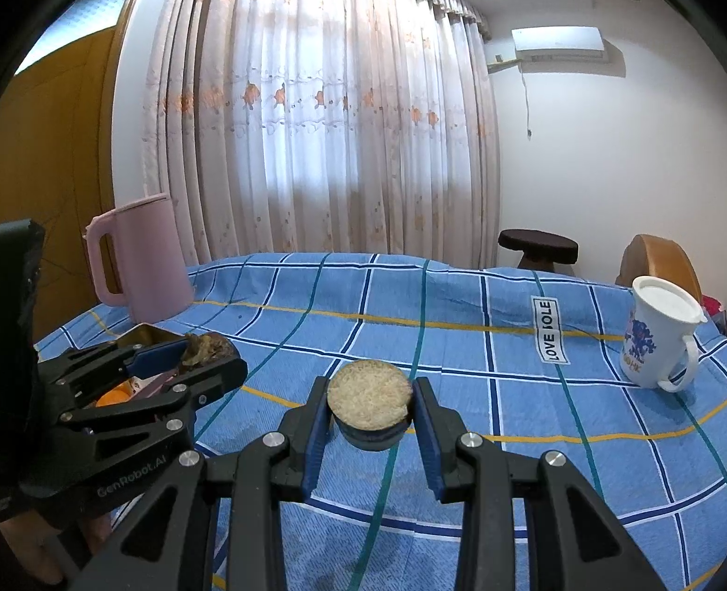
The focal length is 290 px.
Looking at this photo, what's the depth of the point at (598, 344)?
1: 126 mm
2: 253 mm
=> 2
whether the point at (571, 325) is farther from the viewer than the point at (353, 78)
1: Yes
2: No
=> 2
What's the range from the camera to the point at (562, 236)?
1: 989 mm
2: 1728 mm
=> 2
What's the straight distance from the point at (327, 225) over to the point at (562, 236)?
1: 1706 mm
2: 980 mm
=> 1
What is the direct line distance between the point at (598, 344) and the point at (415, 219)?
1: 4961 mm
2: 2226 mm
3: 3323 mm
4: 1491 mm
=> 4
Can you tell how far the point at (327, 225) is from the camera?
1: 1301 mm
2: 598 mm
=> 1
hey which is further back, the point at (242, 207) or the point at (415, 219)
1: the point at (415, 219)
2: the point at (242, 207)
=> 1
